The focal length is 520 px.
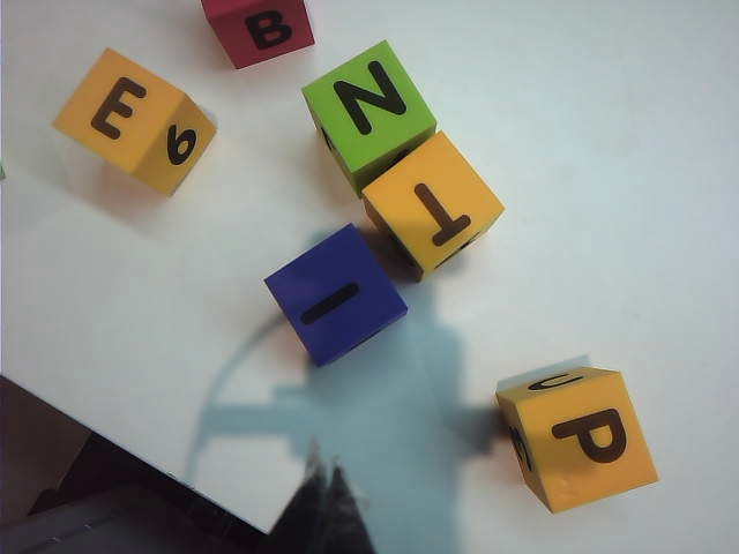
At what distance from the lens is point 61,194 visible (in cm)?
31.3

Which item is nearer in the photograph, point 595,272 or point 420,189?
point 420,189

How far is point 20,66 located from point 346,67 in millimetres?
216

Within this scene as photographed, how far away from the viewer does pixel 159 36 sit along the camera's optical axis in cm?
32.4

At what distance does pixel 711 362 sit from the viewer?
28.8 cm

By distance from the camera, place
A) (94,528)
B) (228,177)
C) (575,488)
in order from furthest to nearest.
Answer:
1. (94,528)
2. (228,177)
3. (575,488)

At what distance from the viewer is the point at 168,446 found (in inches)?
11.52

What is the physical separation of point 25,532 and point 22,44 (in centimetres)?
53.2

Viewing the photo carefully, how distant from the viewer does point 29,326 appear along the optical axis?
304 millimetres

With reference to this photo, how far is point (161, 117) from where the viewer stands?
0.866ft

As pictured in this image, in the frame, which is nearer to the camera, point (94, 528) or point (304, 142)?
point (304, 142)

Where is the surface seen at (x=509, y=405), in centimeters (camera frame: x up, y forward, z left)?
(-6.4, 25.9, -6.6)

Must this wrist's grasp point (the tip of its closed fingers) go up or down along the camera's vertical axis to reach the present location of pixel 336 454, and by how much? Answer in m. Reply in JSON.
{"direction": "down", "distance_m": 0.061}

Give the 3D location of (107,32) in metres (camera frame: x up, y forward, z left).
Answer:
(0.150, 0.325, 0.165)

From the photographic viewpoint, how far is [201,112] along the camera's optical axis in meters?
0.29

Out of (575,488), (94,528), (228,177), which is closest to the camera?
(575,488)

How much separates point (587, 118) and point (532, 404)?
0.17 metres

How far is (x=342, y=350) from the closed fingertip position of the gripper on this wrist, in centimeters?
15.1

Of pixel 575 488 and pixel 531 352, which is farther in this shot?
pixel 531 352

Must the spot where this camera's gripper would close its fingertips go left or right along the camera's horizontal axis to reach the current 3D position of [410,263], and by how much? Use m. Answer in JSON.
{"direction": "right", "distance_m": 0.028}

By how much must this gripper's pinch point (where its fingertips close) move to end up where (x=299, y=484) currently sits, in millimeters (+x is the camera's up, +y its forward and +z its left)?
(-77, 192, 33)

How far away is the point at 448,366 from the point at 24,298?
0.25 metres

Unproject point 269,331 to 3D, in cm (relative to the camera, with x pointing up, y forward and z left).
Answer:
(-3.2, 29.9, 6.1)

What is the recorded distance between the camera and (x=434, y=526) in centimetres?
28.3

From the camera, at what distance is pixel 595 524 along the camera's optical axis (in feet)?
0.92

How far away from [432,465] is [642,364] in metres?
0.13

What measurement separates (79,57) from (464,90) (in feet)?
0.78
